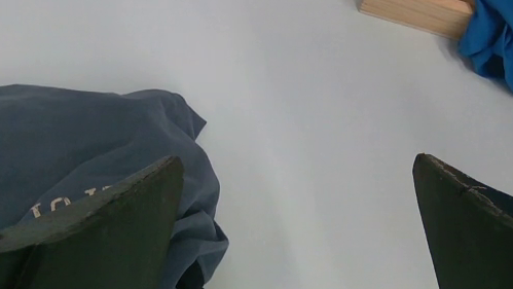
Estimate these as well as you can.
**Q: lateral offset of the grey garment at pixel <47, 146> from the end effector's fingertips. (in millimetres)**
Left 206 millimeters

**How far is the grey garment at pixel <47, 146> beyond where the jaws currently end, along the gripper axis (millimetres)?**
About 109 millimeters

